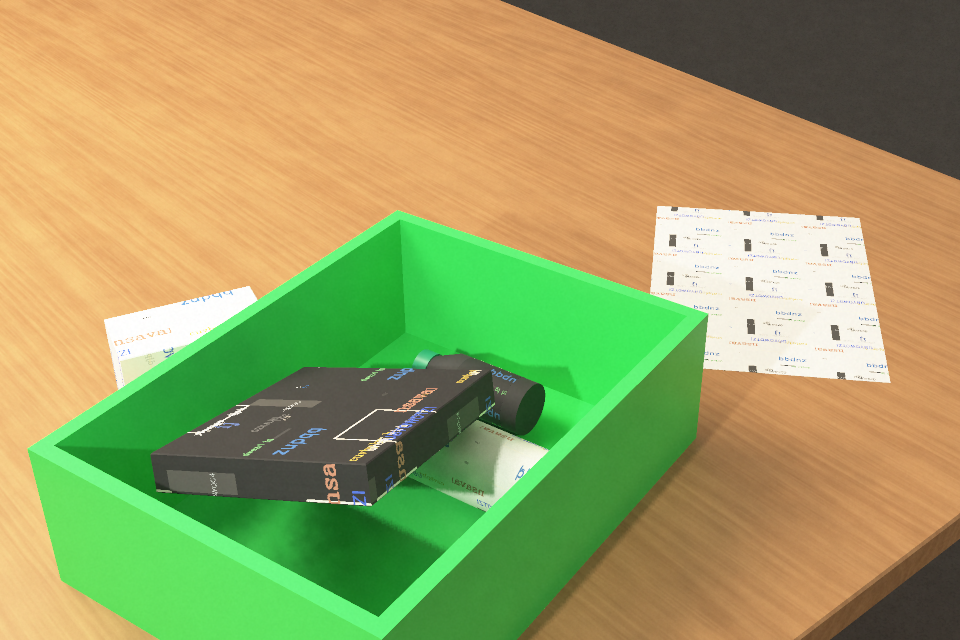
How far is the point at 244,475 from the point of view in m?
0.832

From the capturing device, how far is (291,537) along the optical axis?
962mm

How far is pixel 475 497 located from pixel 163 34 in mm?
1121

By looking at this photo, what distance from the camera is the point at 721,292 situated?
124.6 cm

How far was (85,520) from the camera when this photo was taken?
86.5 cm

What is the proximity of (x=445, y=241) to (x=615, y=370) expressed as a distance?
18.2 centimetres

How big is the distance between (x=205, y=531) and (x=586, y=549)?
0.283m

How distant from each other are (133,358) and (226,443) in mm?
213

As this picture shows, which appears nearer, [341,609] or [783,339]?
[341,609]

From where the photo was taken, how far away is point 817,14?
4045 mm

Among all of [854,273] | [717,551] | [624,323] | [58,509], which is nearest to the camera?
[58,509]

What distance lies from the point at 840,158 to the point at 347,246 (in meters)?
0.666

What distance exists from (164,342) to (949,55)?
323.4 cm

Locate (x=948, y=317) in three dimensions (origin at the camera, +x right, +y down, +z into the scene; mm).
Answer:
(433, -2, 1205)

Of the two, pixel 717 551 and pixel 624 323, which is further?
pixel 624 323

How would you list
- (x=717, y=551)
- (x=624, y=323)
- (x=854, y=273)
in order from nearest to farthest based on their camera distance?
(x=717, y=551), (x=624, y=323), (x=854, y=273)

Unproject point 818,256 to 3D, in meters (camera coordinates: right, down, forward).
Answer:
(0.337, -0.063, 1.301)

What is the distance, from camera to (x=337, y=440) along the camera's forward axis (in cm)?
84.3

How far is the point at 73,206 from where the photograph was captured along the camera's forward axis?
1408 mm

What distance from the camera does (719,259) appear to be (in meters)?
1.298

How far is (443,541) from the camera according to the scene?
95.7cm

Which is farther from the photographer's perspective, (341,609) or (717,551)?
(717,551)

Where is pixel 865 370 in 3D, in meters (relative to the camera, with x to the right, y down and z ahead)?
(0.335, 0.044, 1.136)
